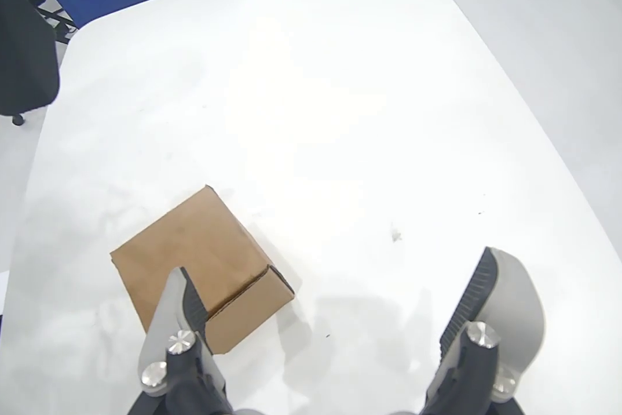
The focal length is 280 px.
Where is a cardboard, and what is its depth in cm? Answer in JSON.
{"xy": [238, 286], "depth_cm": 16.0}
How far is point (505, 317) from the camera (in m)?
0.072
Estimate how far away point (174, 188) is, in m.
0.291
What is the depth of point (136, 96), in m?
0.347
